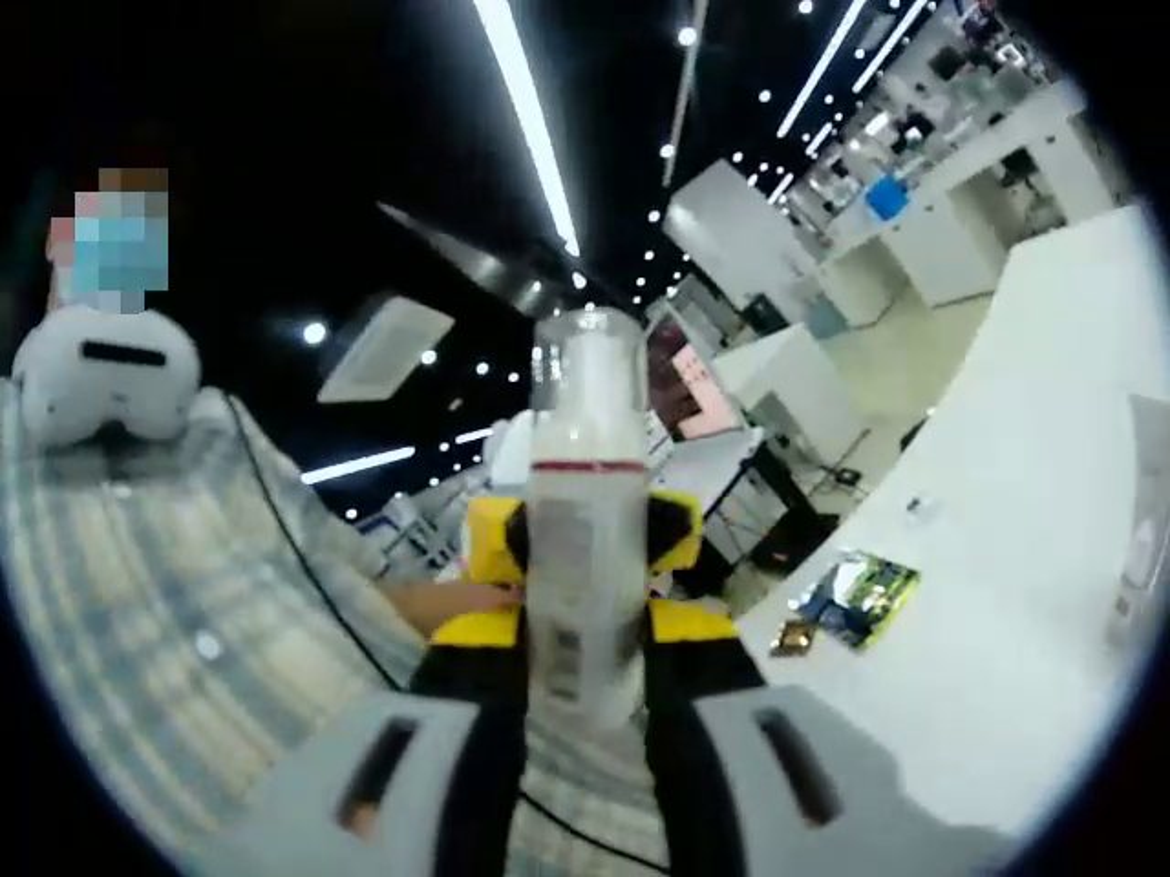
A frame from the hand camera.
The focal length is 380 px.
How wide do my fingers need to spread to hold the small bottle at 591,483?
Approx. 2.9cm
How far away does the small bottle at 591,483 sit from the point where this was shot?
Approx. 9.0cm
